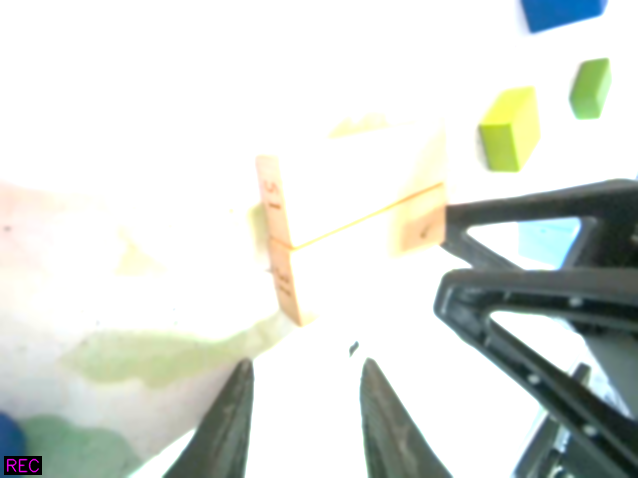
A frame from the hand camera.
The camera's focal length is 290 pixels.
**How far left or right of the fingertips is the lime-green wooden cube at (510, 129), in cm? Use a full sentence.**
The left/right displacement of the lime-green wooden cube at (510, 129) relative to the tool tip is 10.1 cm right.

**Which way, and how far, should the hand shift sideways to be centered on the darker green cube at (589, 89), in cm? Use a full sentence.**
The arm's lateral step to align the jaws with the darker green cube at (589, 89) is 20.5 cm right.

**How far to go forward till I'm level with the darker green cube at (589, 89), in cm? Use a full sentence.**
In the pointing direction, the distance still to close between the jaws and the darker green cube at (589, 89) is 16.0 cm.

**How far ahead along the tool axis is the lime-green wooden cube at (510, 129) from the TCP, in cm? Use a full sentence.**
For the fingertips to be even with the lime-green wooden cube at (510, 129), the arm must advance 8.2 cm.

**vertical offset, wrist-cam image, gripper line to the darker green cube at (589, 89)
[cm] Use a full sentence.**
In the gripper frame, the vertical correction needed to align with the darker green cube at (589, 89) is 6.6 cm up.

